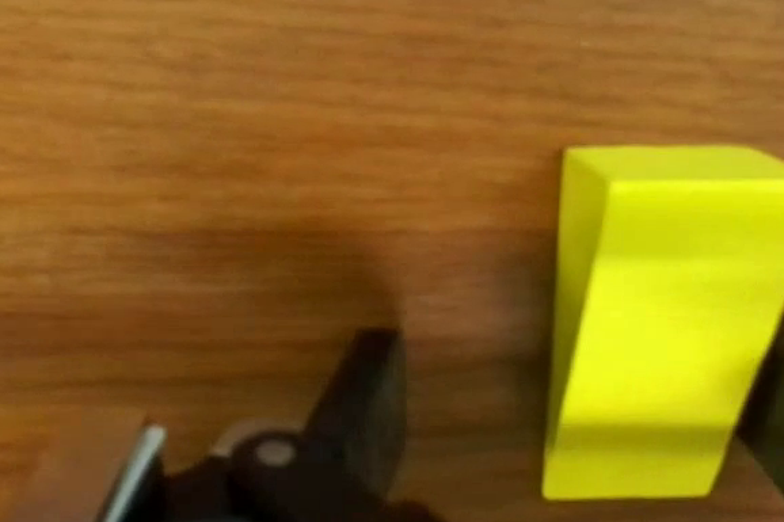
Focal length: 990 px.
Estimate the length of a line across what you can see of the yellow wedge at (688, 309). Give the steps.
True span ≈ 6.0 cm
Opposite edges: (677, 498), (698, 145)
Span in pixels = sqrt((698 - 677)^2 + (498 - 145)^2) = 354 px
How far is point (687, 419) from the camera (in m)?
0.160
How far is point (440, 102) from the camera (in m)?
0.166
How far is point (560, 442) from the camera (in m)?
0.164
